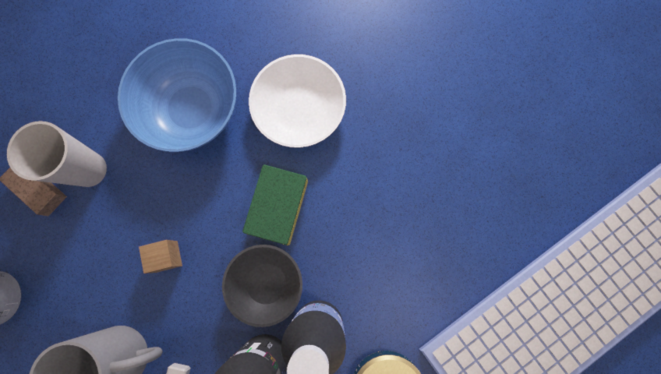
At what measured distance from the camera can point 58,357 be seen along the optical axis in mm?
478

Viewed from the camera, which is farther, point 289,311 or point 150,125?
point 150,125

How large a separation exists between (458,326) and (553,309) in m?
0.115

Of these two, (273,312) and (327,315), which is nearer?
(327,315)

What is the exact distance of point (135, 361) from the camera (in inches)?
18.14

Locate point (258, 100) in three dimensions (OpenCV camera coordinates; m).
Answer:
(-0.093, -0.112, 0.581)

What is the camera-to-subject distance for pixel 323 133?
57.1cm

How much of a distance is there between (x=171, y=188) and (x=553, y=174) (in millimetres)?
493

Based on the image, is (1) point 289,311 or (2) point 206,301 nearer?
(1) point 289,311

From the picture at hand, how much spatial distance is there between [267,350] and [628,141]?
1.711 feet

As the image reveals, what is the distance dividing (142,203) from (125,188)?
1.20 inches

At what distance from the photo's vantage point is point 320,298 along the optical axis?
1.833 feet

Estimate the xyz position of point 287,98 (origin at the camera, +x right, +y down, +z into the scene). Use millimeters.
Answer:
(-57, -117, 596)

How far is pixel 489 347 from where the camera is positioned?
20.92 inches

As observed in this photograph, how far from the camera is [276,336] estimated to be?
55.2 centimetres

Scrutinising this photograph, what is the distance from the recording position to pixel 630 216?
55.5cm

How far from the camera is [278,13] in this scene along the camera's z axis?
620 mm
